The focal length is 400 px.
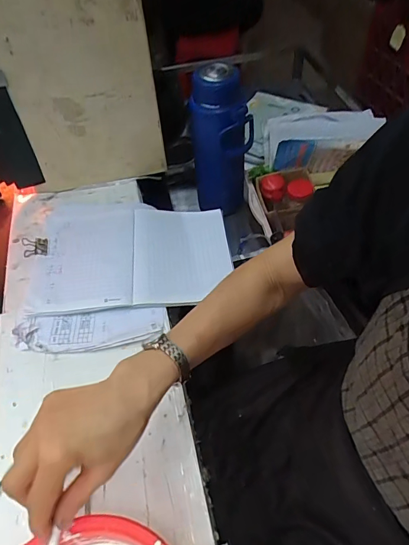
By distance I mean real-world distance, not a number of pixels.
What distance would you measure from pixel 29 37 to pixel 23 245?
30.0 cm

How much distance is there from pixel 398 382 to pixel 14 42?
626 millimetres

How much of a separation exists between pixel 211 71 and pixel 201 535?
25.57 inches

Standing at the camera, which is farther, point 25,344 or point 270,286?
point 25,344

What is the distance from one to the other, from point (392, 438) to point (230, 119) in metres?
0.55

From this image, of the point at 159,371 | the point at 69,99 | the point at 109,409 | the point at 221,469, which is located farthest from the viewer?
the point at 69,99

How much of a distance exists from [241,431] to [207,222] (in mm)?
348

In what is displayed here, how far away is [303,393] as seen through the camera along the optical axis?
0.50 meters

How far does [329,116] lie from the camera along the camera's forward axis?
31.46 inches

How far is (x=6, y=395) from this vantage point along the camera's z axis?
0.50 meters

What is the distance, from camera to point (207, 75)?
650 millimetres

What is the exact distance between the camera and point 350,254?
0.34 m

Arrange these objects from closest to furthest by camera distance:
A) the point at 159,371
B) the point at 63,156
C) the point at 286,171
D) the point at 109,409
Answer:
the point at 109,409 → the point at 159,371 → the point at 63,156 → the point at 286,171

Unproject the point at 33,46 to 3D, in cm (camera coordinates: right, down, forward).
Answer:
(-24.6, -32.4, 57.0)

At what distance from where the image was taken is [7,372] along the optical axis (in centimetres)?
52.2

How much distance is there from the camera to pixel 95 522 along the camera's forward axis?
1.174 feet

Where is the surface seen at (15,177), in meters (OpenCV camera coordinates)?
(-0.334, -0.168, 0.699)

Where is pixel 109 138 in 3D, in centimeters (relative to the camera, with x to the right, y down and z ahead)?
(-16.7, -23.5, 69.7)

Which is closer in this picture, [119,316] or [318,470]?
[318,470]

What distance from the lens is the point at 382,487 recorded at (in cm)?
33.9

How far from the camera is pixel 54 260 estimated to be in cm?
64.0

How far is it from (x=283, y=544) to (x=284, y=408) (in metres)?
0.15

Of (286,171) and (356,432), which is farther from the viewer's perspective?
(286,171)
